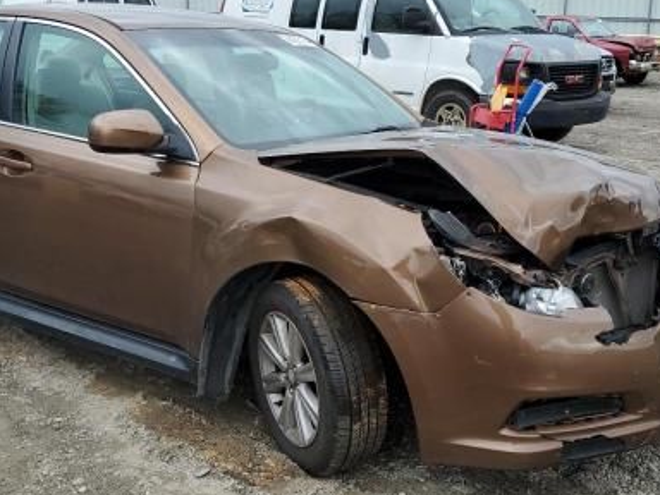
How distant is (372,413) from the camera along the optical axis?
3.25 m

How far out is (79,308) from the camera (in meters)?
4.00

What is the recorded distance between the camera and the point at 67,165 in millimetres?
3899

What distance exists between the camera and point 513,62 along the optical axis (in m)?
9.97

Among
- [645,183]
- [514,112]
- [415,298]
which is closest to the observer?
[415,298]

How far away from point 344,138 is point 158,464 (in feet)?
5.01

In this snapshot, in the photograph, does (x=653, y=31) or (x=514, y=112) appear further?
(x=653, y=31)

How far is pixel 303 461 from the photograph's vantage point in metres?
3.46

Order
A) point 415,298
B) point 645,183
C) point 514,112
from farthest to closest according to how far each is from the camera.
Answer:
point 514,112 → point 645,183 → point 415,298

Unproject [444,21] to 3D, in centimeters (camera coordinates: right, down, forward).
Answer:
(125, -248, 1031)

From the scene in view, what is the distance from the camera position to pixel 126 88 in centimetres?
385

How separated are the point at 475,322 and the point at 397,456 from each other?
934mm

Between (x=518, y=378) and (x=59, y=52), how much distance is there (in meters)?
2.51

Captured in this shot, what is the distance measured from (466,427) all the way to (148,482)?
1212 millimetres

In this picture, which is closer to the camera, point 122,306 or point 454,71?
point 122,306

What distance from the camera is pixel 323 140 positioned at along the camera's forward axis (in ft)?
12.7

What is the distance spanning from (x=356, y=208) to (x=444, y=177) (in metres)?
0.65

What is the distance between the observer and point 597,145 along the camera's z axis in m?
12.3

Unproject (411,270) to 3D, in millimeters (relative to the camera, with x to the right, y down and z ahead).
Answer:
(261, 74, 3030)

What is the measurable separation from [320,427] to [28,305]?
1666 mm

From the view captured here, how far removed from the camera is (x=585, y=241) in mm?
3350

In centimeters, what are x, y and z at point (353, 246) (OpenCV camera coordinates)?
(8, 0, 313)

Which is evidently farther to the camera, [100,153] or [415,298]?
[100,153]
